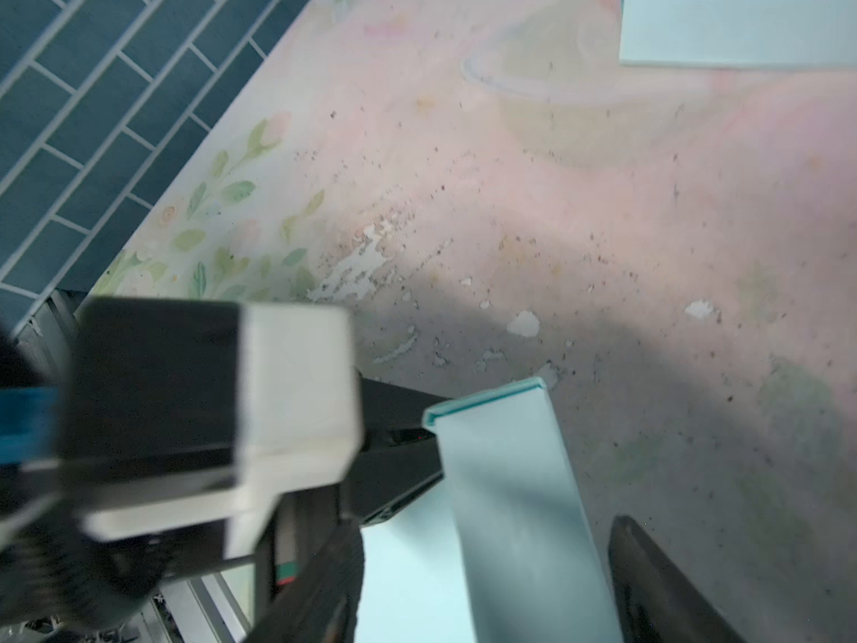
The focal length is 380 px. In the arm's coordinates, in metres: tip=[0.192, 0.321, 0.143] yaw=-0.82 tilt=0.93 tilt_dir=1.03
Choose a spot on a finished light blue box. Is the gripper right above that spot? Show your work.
Finished light blue box: at (742, 18)
Spot straight below the gripper: (502, 532)
Offset right in the image ~ 0.142 m
Offset up in the image ~ 0.264 m
Image right, in the arm's axes = (cos(yaw), sin(yaw)) = (cos(-0.82), sin(-0.82)) = (0.682, -0.731)
Image up, in the arm's axes = (-sin(yaw), cos(yaw)) = (0.731, 0.682)
Move = offset right * image right + offset up * image up = 0.142 * (0.682, -0.731) + 0.264 * (0.731, 0.682) = (0.290, 0.076) m
Goal = tip + move = (0.192, 0.321) + (0.290, 0.076) = (0.482, 0.397) m
Distance to move = sqrt(0.290**2 + 0.076**2) = 0.300 m
Lined up (within 0.02 m)? 0.300 >= 0.02, so no
